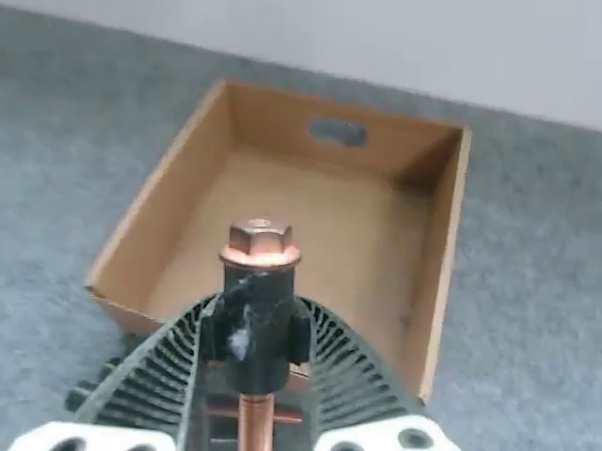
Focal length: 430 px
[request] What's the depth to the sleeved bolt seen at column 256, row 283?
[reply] Roughly 0.104 m.
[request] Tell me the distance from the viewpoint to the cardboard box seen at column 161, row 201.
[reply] Roughly 0.275 m.
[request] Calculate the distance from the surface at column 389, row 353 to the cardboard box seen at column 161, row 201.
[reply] Roughly 0.173 m.
